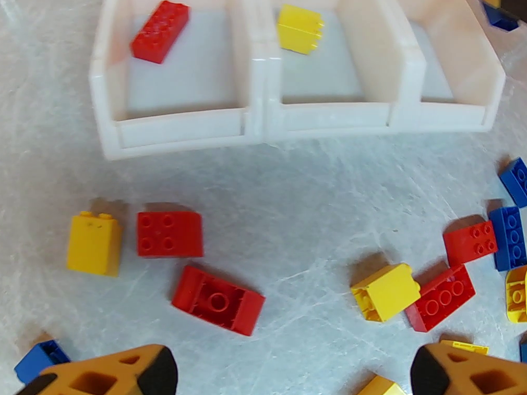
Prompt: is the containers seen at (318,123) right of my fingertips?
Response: Yes

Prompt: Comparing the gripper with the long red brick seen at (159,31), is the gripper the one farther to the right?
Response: Yes

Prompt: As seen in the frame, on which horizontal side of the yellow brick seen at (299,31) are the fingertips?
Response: Left

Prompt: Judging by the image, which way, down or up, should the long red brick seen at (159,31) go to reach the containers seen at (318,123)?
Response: Down

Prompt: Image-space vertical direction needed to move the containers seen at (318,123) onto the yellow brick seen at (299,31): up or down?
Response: Up

